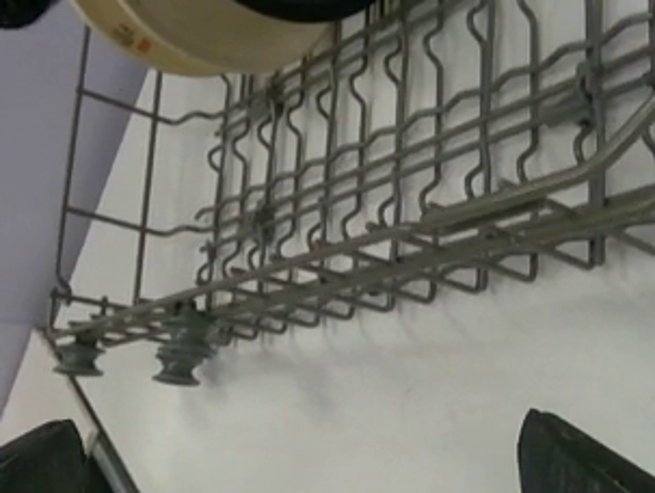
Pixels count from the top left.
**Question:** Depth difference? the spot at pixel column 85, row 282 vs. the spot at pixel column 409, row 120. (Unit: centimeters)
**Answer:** approximately 27.7 centimeters

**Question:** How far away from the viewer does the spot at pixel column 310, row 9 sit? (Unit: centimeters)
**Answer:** approximately 43.5 centimeters

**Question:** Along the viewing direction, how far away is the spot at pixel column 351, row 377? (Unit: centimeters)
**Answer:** approximately 42.2 centimeters

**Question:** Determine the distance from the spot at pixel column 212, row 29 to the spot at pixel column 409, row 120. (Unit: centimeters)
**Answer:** approximately 12.1 centimeters

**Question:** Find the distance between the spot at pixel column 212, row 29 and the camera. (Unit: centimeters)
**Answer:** approximately 46.2 centimeters

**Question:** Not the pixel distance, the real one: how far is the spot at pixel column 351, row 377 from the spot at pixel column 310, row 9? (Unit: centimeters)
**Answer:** approximately 18.3 centimeters

